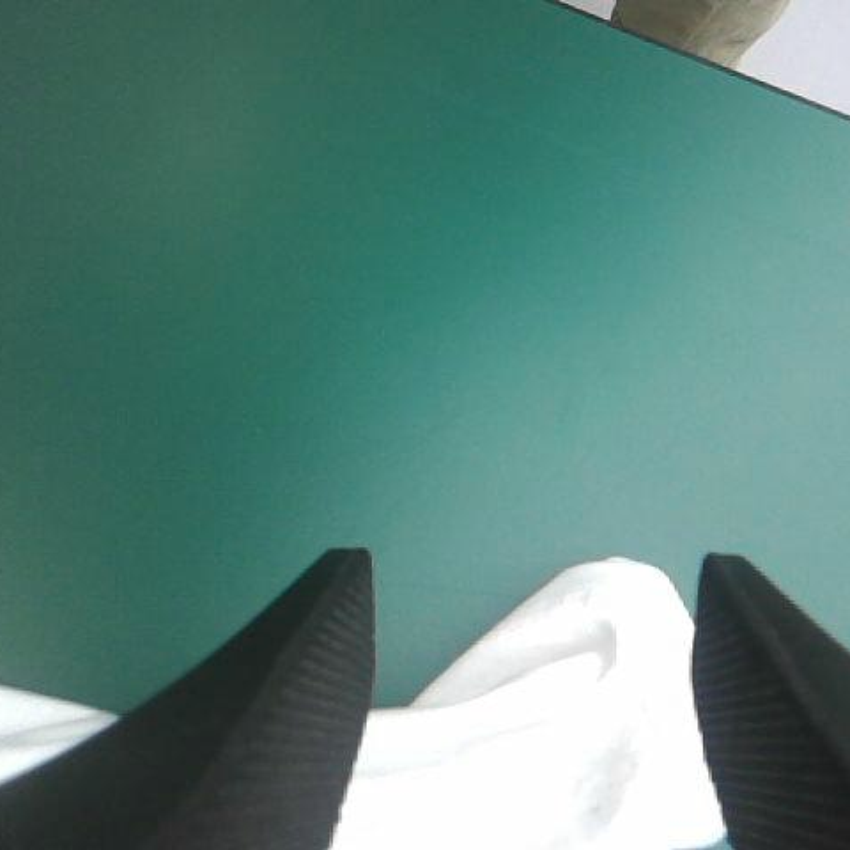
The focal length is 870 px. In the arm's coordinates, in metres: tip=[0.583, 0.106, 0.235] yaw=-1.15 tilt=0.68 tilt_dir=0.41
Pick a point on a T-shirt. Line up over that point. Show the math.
T-shirt: at (562, 710)
Where the gripper would land: (520, 644)
Offset right in the picture: about 0.013 m
Offset up in the picture: about -0.019 m
Picture right, in the arm's axes = (cos(yaw), sin(yaw)) = (cos(-1.15), sin(-1.15)) = (0.408, -0.913)
Picture up, in the arm's axes = (-sin(yaw), cos(yaw)) = (0.913, 0.408)
Move = offset right * picture right + offset up * picture up = 0.013 * (0.408, -0.913) + (-0.019) * (0.913, 0.408) = (-0.012, -0.020) m
New position = tip + move = (0.583, 0.106) + (-0.012, -0.020) = (0.571, 0.086) m
Distance to move = sqrt((-0.012)^2 + (-0.020)^2) = 0.023 m
Lined up before the move (within 0.02 m)? 0.023 >= 0.02, so no
